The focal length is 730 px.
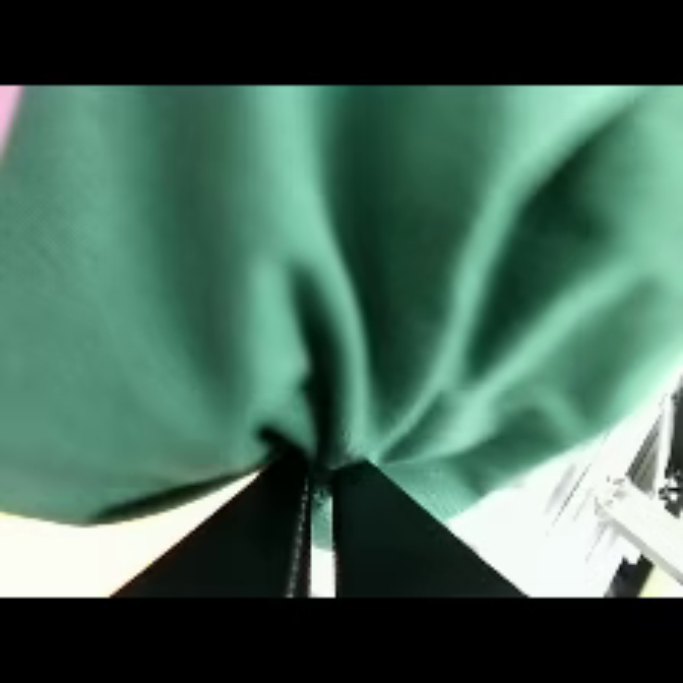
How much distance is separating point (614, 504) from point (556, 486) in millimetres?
45

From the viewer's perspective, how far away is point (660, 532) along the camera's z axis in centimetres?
50.1

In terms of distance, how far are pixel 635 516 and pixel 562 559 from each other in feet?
0.194

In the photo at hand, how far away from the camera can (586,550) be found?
1.892 feet

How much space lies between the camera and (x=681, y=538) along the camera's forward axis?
1.648 ft

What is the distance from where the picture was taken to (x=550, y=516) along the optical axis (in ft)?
1.706

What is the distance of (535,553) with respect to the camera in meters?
0.510

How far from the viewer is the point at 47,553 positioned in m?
0.196

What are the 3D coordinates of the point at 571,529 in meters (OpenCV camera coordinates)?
(0.180, 0.125, 0.521)

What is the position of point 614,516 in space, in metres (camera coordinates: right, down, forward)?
(0.206, 0.114, 0.511)

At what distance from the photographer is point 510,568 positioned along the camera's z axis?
1.634 ft

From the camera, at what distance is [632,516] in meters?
0.511

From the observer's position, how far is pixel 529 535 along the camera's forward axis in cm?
50.6

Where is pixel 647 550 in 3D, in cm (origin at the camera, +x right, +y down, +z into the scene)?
(22.2, 13.3, 49.2)
